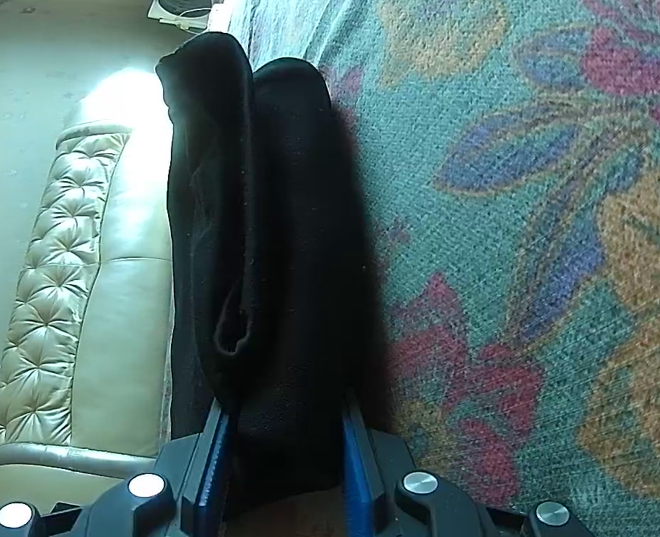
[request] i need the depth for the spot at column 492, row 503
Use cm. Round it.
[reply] 8
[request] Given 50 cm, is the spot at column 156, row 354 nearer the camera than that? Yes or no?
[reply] No
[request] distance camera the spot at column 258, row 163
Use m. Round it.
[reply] 0.13
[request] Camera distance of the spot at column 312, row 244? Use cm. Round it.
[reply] 13
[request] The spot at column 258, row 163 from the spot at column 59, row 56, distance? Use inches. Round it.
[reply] 111
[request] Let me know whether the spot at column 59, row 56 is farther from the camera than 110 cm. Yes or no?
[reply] Yes
